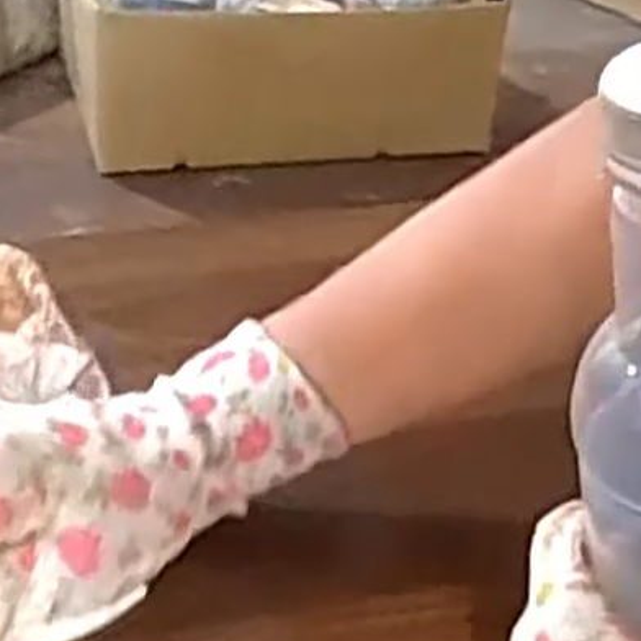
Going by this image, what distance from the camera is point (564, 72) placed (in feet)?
3.855

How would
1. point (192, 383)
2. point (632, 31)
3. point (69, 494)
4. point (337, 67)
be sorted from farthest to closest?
point (632, 31) → point (337, 67) → point (192, 383) → point (69, 494)

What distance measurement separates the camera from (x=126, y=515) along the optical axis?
0.382m

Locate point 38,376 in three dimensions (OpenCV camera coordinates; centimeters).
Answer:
(-9.7, 1.9, 44.7)

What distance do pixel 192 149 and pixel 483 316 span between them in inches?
21.32

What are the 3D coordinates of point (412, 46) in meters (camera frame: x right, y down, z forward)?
(0.066, -0.194, 0.910)

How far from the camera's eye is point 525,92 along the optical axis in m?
1.115

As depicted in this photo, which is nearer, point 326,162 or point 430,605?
point 430,605

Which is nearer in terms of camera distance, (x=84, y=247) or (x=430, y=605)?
(x=430, y=605)

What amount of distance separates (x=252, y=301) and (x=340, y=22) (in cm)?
37.5

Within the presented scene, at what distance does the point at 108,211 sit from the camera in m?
0.877

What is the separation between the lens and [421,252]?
41.1 centimetres

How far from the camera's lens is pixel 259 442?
39.8 cm

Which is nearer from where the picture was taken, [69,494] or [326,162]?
[69,494]

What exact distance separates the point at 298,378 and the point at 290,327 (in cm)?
2.3

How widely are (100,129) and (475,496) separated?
0.513m

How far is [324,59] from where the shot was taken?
89.6 cm

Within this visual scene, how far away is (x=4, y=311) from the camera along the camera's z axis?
18.83 inches

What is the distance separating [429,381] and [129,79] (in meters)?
0.519

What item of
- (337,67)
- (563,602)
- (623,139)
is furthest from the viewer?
(337,67)

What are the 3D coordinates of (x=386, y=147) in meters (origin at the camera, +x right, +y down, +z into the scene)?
(0.049, -0.129, 0.960)

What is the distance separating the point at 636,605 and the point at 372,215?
33.5 centimetres

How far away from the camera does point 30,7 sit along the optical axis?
3.442ft
